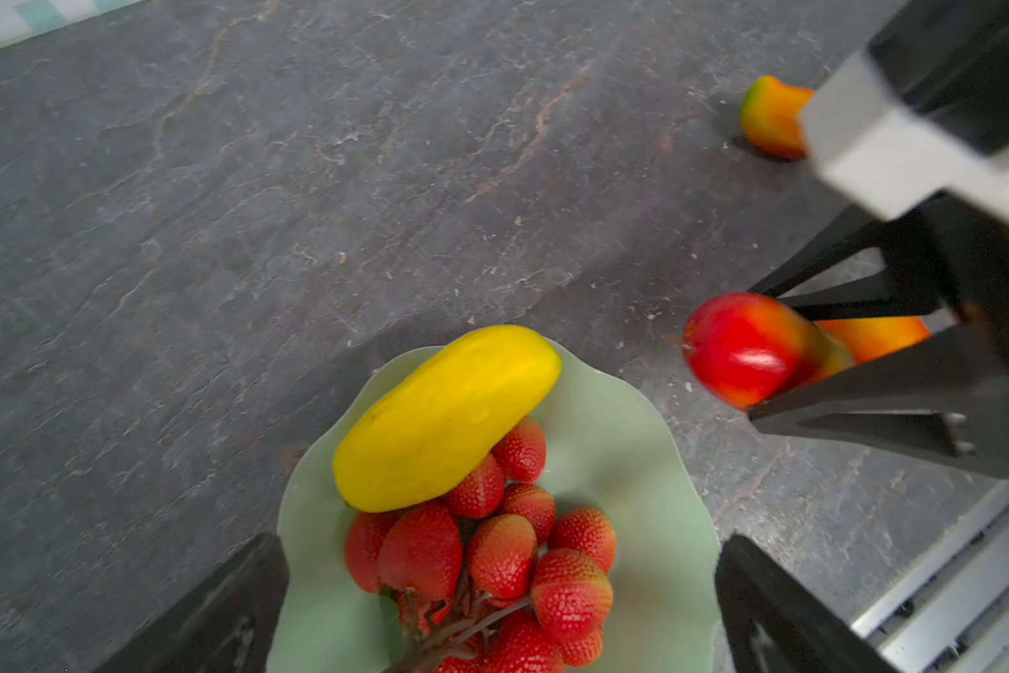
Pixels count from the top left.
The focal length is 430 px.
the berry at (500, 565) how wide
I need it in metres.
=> 0.032 metres
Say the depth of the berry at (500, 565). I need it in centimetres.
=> 20.8 centimetres
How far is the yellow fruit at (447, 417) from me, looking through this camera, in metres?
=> 0.199 metres
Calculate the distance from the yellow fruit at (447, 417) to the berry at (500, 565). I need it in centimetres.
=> 7.3 centimetres
